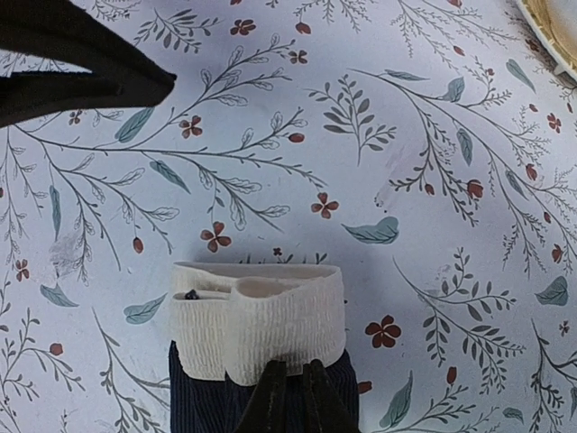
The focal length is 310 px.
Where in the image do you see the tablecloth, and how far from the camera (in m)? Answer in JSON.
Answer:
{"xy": [432, 134], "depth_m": 0.158}

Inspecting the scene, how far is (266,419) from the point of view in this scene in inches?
2.39

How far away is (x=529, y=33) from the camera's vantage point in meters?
0.185

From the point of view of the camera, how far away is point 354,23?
0.576 ft

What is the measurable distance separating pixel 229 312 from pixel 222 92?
12.3cm

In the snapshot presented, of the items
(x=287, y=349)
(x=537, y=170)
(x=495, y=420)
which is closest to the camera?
(x=287, y=349)

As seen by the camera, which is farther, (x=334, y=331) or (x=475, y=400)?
(x=475, y=400)

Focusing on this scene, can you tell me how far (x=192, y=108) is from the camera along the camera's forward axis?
0.160 meters

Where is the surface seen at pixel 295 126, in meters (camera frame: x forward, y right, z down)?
(0.157, 0.003, -0.046)

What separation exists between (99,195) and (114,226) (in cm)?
2.2

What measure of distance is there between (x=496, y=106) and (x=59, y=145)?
0.287m

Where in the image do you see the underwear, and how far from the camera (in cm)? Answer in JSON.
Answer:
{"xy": [261, 333], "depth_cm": 8.9}

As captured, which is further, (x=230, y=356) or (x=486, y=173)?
(x=486, y=173)

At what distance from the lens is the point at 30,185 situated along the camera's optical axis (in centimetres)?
14.9

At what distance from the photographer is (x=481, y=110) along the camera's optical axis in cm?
16.3

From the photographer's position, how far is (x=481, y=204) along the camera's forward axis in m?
0.150

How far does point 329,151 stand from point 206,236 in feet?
0.246

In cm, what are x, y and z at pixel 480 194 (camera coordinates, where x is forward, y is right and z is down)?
(15.1, 10.7, -1.1)

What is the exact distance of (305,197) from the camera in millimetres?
149
